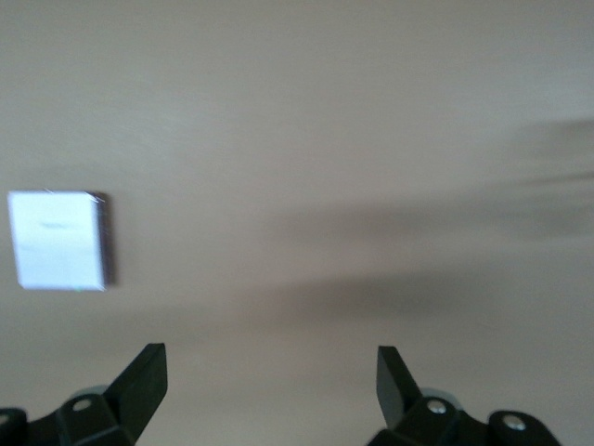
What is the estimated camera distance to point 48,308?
334 mm

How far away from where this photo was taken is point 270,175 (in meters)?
0.315

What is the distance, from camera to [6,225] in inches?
12.70

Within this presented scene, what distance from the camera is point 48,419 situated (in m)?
0.104

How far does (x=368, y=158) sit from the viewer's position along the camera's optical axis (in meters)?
0.313

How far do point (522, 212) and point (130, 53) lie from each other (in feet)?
1.209

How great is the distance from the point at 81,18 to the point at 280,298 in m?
0.295

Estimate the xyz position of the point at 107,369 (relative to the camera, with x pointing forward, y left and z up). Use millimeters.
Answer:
(339, 183, -138)

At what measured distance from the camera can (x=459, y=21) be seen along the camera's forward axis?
30.0 cm

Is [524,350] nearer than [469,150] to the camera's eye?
No

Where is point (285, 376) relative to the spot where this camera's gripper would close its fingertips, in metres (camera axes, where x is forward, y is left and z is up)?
(0.174, 0.002, -0.084)

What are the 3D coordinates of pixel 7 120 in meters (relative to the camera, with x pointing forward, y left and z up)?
(0.310, 0.254, 0.091)

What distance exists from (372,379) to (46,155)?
0.359 metres

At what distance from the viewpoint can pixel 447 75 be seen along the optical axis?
304mm

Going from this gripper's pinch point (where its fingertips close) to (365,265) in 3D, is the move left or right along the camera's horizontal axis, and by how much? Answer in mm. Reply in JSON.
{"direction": "right", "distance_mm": 70}

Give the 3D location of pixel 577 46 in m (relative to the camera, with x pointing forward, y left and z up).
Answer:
(0.302, -0.235, 0.150)

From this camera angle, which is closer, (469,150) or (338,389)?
(469,150)

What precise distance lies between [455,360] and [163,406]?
0.921ft

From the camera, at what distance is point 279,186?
12.46 inches

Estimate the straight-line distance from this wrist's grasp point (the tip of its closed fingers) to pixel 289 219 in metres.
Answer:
0.169

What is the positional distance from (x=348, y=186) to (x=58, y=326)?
0.988ft

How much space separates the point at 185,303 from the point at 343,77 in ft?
0.805

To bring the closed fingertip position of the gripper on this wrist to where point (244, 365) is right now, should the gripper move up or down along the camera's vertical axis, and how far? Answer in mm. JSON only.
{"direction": "down", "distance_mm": 73}

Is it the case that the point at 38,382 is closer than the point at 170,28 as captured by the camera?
No

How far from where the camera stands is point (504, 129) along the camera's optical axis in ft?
1.015
